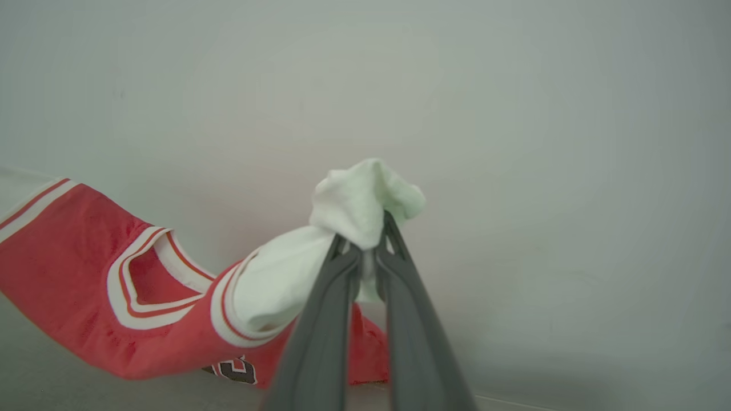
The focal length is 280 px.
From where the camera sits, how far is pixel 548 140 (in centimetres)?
25.8

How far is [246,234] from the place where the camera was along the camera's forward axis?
1.305ft

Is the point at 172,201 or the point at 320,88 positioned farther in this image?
the point at 172,201

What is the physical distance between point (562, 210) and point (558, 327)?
0.661 ft

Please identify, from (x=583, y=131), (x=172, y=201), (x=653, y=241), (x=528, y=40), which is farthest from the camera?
(x=172, y=201)

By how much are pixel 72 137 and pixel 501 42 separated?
1.751 feet

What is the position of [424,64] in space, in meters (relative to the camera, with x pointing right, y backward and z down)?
(0.053, -0.244, -0.122)

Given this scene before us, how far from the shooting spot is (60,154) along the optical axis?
385 millimetres

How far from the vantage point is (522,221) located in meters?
0.31

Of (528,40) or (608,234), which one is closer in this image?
(528,40)

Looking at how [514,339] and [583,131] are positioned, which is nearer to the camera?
[583,131]

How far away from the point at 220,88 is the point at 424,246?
29.4 centimetres

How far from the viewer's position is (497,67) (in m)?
0.23

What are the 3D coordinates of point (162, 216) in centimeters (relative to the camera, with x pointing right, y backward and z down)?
(-30.2, -41.2, 2.2)

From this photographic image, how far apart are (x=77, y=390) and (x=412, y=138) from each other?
0.44m

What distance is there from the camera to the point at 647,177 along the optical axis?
25.8 cm

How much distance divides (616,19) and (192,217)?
1.679 ft

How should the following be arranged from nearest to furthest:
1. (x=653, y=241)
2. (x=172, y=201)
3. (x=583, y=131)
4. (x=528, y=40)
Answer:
(x=528, y=40) < (x=583, y=131) < (x=653, y=241) < (x=172, y=201)

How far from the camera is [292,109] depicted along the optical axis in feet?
0.94

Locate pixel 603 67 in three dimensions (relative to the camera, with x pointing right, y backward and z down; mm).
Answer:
(197, -220, -111)

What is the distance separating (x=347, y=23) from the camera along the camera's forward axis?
0.24 m

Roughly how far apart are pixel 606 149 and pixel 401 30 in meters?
0.22

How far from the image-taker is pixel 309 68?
263 millimetres
